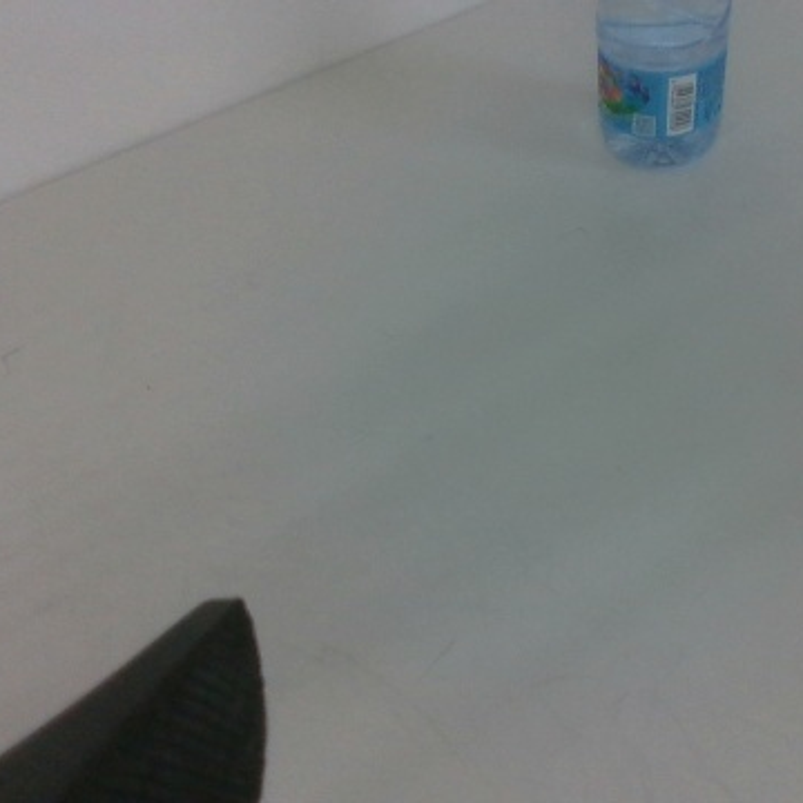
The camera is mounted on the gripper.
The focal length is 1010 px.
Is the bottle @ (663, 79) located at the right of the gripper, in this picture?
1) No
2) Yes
2) Yes
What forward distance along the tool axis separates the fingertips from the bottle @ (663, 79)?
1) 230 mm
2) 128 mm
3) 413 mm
3) 413 mm
